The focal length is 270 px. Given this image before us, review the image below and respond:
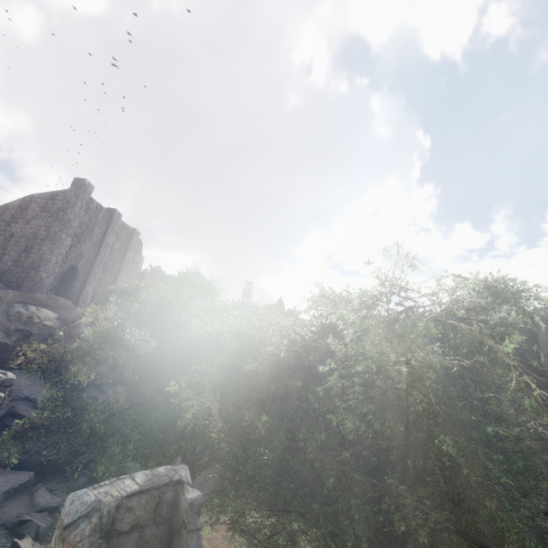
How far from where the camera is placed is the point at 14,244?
25438 mm

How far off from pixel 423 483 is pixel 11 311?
25.0m

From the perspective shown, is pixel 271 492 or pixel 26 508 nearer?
pixel 271 492

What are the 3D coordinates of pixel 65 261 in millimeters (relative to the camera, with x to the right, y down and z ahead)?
(-20082, -1196, 26391)

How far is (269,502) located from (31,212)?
33258mm

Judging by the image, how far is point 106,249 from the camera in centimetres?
3105

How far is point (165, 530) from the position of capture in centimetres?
301

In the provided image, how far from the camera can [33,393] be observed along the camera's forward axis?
16359 mm

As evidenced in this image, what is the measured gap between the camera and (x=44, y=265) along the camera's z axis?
24.1 m

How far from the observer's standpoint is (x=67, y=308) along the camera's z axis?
70.4ft

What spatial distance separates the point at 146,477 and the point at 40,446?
18.1 m

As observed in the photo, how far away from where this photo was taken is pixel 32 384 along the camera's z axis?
667 inches

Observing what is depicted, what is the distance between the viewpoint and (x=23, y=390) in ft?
53.3

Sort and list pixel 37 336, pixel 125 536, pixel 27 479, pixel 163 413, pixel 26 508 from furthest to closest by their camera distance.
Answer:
pixel 37 336
pixel 27 479
pixel 26 508
pixel 163 413
pixel 125 536

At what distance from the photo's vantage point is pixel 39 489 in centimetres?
1338

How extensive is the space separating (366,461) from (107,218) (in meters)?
34.0

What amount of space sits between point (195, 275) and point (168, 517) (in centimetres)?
831

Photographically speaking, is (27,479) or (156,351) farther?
(27,479)

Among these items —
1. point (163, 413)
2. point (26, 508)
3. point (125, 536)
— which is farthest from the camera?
point (26, 508)

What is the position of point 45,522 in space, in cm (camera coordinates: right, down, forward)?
(-967, 1055, 1162)

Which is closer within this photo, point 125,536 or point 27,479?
point 125,536

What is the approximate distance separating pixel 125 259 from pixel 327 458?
117 ft

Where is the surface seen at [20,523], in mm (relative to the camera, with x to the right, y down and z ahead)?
(-10143, 10006, 10984)
